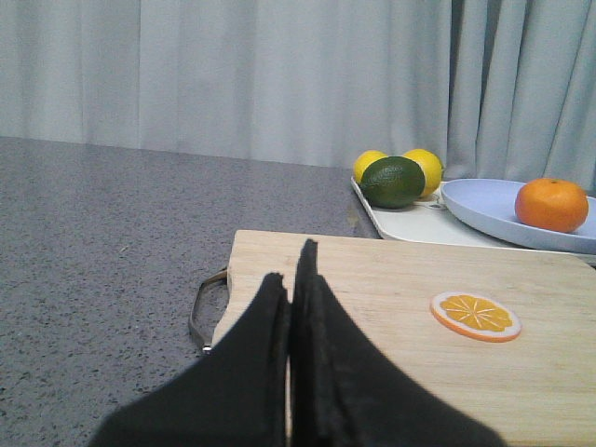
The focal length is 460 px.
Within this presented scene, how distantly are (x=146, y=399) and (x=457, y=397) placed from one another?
0.700 ft

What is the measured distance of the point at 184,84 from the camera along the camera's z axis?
0.731m

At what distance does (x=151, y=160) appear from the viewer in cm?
70.9

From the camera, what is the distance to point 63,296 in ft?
1.026

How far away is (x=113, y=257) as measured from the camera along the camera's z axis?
377 mm

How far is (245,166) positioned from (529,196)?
0.414 m

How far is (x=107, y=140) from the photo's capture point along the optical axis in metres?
0.752

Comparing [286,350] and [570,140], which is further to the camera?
[570,140]

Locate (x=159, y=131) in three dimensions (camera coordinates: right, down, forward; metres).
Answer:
(-0.228, -0.117, 0.753)

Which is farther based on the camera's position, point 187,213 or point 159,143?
point 159,143

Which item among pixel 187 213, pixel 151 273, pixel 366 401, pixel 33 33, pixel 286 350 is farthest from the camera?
pixel 33 33

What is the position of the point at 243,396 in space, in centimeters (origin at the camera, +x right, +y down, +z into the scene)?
(-0.8, 2.7, 6.5)

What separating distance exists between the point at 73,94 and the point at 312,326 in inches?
29.55

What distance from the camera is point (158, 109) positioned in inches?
29.16

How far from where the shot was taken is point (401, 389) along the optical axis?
0.229ft

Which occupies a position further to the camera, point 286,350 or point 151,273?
point 151,273

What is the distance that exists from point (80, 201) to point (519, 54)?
67.2cm

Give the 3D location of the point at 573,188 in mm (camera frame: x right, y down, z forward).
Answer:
(307, -16, 516)

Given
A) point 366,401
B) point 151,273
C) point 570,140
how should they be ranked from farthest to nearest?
point 570,140 > point 151,273 > point 366,401

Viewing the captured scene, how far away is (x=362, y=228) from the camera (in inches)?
19.92

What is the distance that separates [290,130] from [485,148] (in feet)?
1.093

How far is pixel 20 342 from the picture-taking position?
0.862 ft

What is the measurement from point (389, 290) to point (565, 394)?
0.126m
